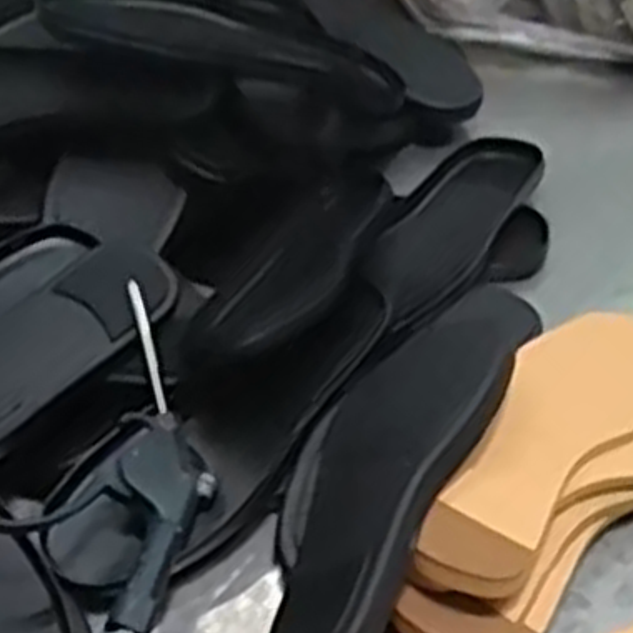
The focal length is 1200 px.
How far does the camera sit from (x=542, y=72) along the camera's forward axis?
0.96 metres

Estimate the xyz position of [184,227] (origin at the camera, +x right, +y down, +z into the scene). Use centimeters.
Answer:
(-8.2, -5.4, 75.5)

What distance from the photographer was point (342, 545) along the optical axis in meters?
0.55

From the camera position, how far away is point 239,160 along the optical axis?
76.6cm

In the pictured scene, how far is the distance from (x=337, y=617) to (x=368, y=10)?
0.61 meters

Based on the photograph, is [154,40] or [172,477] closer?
[172,477]

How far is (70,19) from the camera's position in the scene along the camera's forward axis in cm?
78.5

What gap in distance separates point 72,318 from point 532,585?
11.51 inches

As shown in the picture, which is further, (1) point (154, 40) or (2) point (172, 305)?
(1) point (154, 40)

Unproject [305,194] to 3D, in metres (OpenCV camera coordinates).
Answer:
(-0.007, -0.077, 0.786)

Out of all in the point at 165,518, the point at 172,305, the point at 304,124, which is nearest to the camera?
the point at 165,518

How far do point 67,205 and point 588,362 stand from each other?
33.5cm

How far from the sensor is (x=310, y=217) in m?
0.79

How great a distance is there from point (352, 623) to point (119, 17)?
1.465ft

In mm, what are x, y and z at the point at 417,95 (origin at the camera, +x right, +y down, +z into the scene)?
(72, -157, 888)

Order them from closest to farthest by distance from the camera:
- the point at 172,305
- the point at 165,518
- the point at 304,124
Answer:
the point at 165,518
the point at 172,305
the point at 304,124

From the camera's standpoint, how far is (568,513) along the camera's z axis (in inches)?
23.89

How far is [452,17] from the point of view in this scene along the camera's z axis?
971 millimetres

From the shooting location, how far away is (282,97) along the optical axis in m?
0.81

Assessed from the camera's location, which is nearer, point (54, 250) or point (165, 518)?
point (165, 518)

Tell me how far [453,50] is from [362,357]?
1.321 feet

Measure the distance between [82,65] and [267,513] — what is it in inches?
12.70

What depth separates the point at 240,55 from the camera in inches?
31.85
